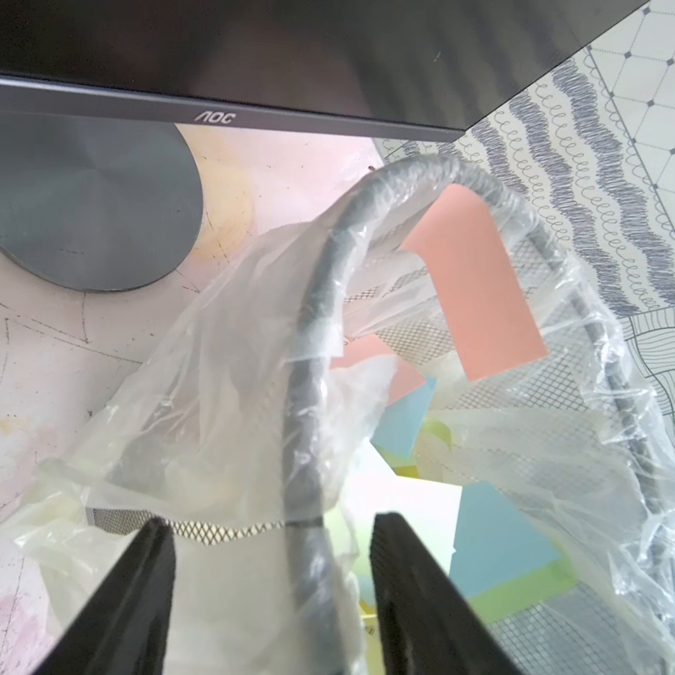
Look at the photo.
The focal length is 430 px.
Euclidean distance, fingertips → the sticky note at (456, 238)?
Options: 16.5 cm | 9.8 cm | 5.9 cm
16.5 cm
